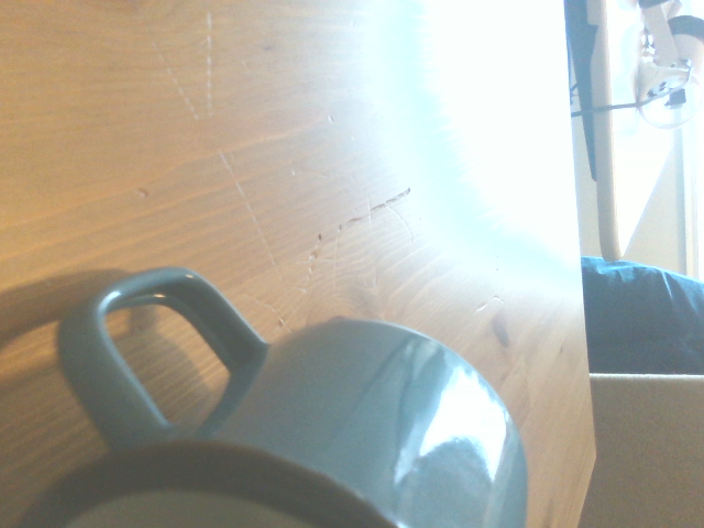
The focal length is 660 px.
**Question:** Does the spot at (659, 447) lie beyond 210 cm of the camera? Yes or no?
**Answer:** no

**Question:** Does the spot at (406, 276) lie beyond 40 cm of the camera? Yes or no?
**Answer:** no

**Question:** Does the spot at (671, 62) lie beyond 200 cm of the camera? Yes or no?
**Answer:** no

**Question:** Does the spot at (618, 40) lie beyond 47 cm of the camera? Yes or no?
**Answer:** yes

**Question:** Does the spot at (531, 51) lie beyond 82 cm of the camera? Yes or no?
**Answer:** no

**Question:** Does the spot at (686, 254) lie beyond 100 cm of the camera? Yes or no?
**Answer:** yes

